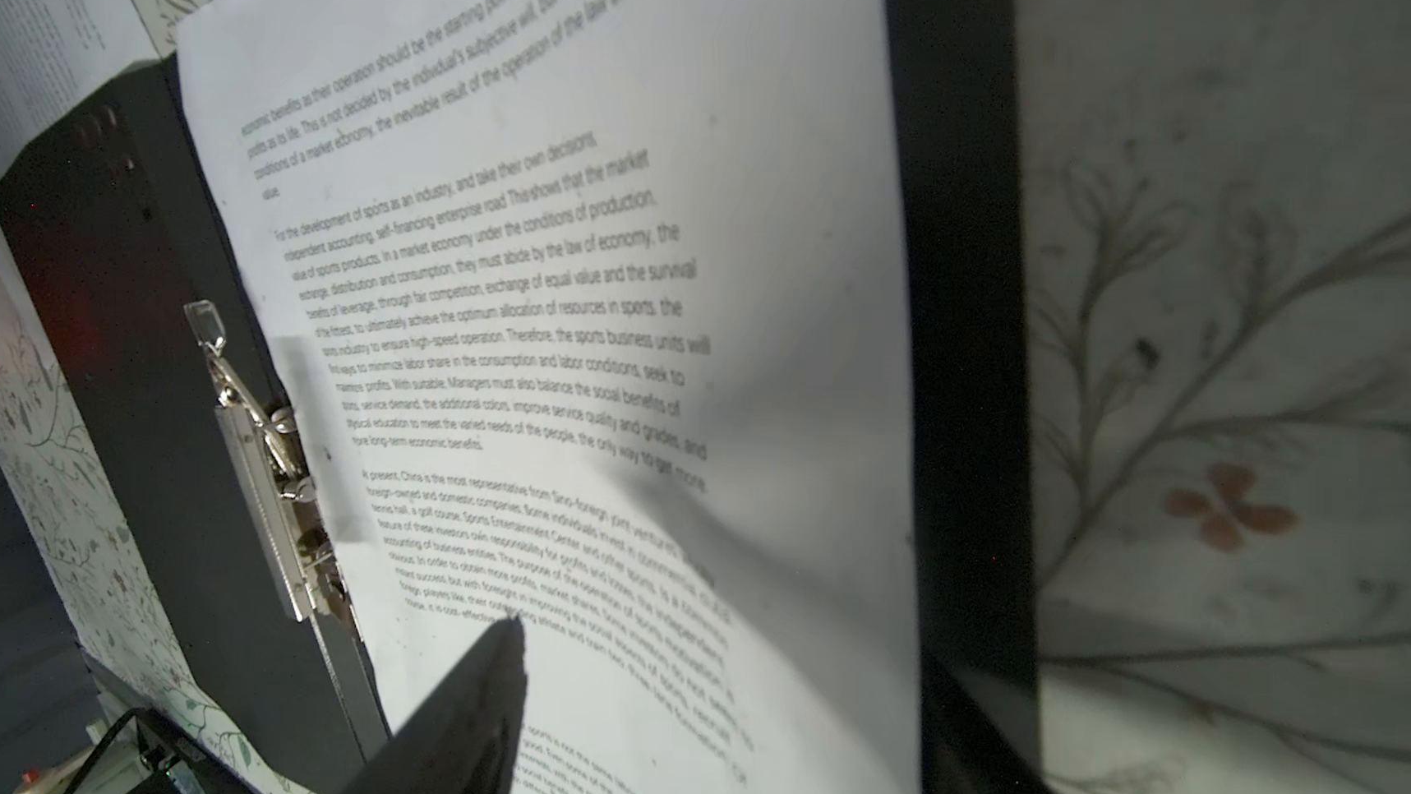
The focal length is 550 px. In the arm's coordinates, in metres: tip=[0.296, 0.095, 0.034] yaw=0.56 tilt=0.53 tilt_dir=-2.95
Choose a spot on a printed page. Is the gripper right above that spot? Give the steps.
Printed page: pixel (538, 100)
Spot straight below the gripper: (749, 568)
Error right in the image ~ -0.043 m
Error up in the image ~ 0.086 m
Image right, in the arm's axes = (cos(yaw), sin(yaw)) = (cos(0.56), sin(0.56)) = (0.847, 0.531)
Image up, in the arm's axes = (-sin(yaw), cos(yaw)) = (-0.531, 0.847)
Move = error right * image right + error up * image up = -0.043 * (0.847, 0.531) + 0.086 * (-0.531, 0.847) = (-0.082, 0.050) m
Goal = tip + move = (0.296, 0.095) + (-0.082, 0.050) = (0.214, 0.145) m
Length of the move = sqrt((-0.082)**2 + 0.050**2) = 0.096 m
Lined up (within 0.02 m)? 0.096 >= 0.02, so no
